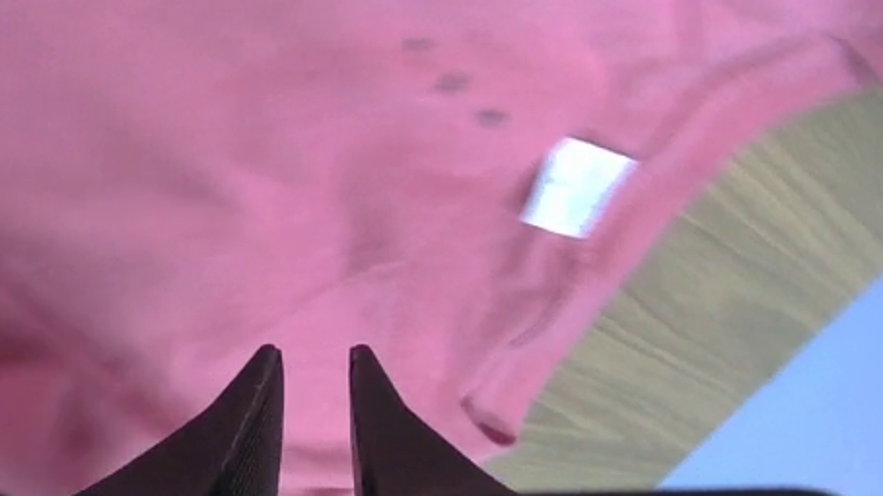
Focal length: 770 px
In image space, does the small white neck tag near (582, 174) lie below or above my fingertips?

above

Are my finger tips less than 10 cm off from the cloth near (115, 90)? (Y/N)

Y

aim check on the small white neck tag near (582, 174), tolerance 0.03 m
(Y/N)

N

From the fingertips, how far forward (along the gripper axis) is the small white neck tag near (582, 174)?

0.070 m

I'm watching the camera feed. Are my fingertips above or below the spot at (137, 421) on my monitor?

above

